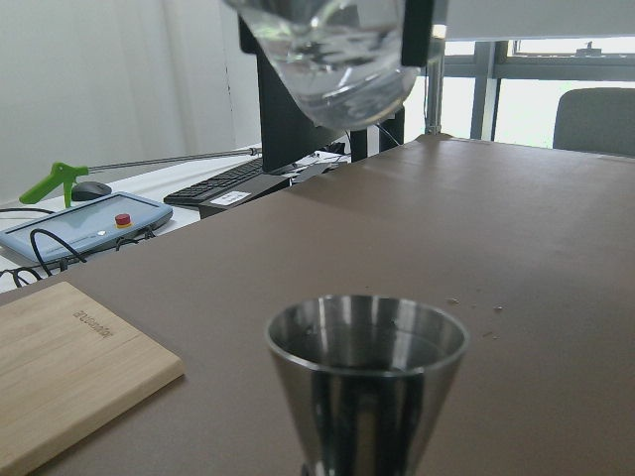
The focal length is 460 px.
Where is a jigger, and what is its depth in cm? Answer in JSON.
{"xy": [367, 364], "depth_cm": 12.9}
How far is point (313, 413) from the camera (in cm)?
9.7
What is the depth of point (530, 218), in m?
0.708
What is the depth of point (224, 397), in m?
0.388
